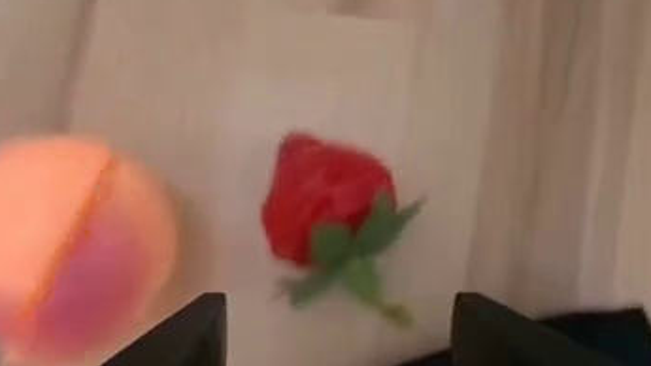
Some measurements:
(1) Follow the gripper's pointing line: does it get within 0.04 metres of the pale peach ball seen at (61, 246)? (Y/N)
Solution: N.
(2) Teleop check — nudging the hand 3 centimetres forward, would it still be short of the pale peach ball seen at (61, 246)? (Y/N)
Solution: N.
